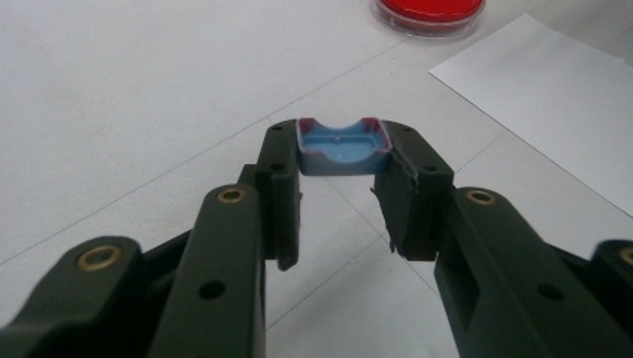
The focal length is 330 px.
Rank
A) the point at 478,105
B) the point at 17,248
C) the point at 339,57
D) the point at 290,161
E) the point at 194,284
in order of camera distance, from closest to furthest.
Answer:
the point at 194,284
the point at 290,161
the point at 17,248
the point at 478,105
the point at 339,57

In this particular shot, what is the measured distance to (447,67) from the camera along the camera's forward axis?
208mm

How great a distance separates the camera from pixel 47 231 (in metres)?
0.146

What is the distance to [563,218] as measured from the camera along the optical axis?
0.497 feet

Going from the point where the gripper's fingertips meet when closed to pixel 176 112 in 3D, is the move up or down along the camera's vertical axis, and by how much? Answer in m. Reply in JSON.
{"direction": "up", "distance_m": 0.034}

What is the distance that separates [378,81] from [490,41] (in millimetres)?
92

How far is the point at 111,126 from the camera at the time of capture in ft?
0.592

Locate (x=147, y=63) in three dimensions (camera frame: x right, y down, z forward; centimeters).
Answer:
(-11.0, -7.5, 20.9)

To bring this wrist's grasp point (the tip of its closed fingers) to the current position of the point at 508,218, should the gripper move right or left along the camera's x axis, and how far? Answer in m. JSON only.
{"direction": "right", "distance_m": 0.036}

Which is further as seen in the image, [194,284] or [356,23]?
[356,23]

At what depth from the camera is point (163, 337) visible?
42 millimetres

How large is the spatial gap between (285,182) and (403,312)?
86mm

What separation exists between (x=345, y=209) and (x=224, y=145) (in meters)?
0.074

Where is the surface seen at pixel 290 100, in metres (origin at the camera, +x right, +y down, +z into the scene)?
(-0.016, -0.047, 0.192)

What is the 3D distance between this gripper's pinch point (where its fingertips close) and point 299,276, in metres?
0.056

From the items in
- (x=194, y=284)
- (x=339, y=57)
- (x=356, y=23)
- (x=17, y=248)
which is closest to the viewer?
(x=194, y=284)

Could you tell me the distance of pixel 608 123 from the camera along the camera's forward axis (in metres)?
0.183

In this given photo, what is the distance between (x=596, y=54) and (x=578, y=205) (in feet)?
0.420

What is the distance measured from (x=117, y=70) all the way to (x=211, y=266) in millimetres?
204

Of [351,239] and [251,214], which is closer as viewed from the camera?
[251,214]

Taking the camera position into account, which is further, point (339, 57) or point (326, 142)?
point (339, 57)

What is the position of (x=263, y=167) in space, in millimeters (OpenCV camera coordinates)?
(-13, -3, 79)

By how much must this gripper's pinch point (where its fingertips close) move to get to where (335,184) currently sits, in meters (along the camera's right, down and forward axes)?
(0.004, 0.007, 0.054)

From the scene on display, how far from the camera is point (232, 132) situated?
179 millimetres

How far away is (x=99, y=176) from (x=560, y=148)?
0.242 m

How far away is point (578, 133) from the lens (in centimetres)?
17.9

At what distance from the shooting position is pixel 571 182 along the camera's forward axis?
0.162m
